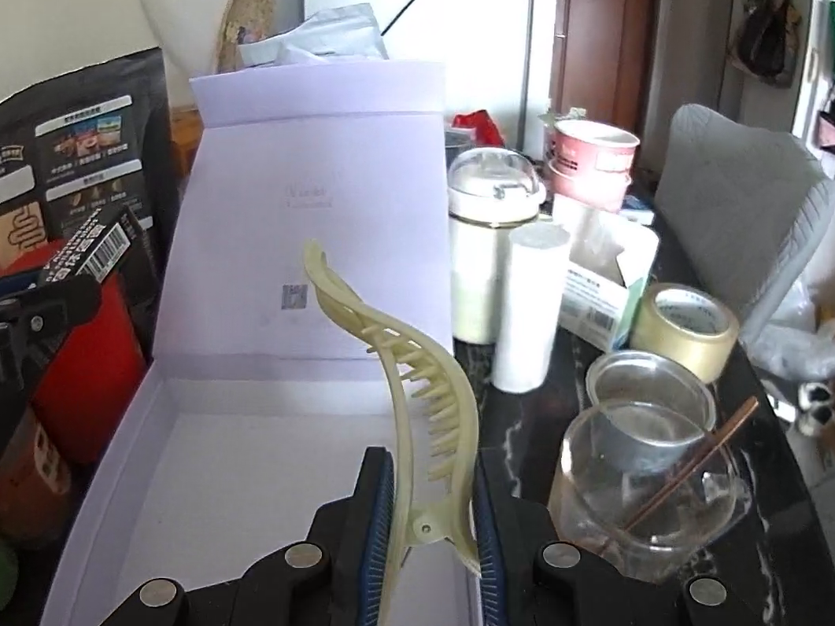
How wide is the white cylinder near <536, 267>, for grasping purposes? 4.4 cm.
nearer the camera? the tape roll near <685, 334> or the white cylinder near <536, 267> The white cylinder.
